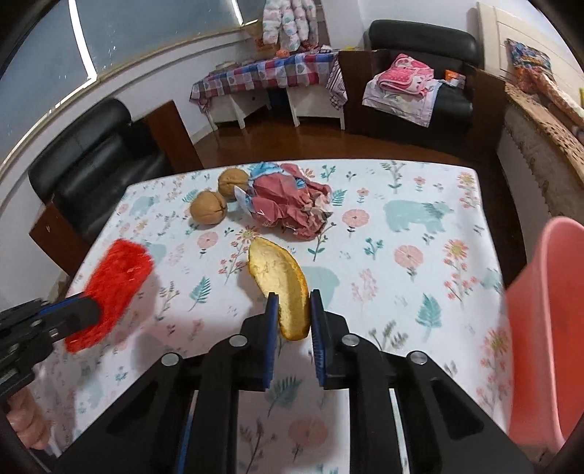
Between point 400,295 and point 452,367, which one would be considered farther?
point 400,295

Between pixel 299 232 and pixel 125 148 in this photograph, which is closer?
pixel 299 232

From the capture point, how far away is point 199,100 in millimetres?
1564

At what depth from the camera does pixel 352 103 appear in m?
1.080

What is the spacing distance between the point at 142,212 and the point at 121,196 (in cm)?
75.2

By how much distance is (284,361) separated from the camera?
0.129 meters

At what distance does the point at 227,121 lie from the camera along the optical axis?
186.8 centimetres

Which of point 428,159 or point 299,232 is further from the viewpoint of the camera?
point 428,159

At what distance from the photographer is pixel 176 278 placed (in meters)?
0.188

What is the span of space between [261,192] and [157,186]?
221 mm

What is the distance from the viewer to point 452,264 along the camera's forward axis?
0.463 feet

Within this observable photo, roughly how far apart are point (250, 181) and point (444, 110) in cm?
115.9

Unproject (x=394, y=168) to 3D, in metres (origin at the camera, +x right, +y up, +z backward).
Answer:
(0.104, 0.074, -0.207)

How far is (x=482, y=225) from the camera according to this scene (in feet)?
0.479

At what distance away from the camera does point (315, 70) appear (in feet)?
3.403

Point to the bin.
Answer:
[548, 328]

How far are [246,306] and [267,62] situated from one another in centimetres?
156.9

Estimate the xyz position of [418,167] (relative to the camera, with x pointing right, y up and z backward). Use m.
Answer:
(0.132, 0.077, -0.202)
